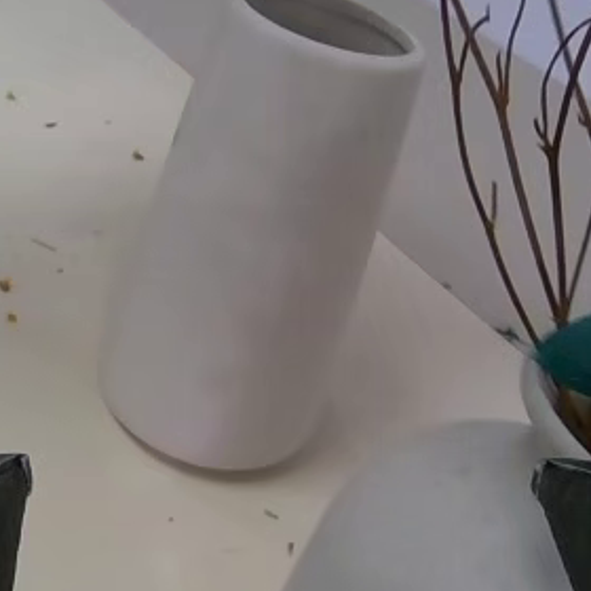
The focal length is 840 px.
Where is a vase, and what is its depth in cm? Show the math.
Position in the image: (248, 256)
Endpoints: (155, 196), (366, 262)
Size in the image = √((366 - 155)² + (262 - 196)²) = 221 px
True size ≈ 6.8 cm
Distance from the camera = focal length × true size / size in the image = 840 × 6.8 / 221 = 25.8 cm
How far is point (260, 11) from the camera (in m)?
0.229
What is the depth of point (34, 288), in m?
0.342
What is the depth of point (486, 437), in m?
0.140
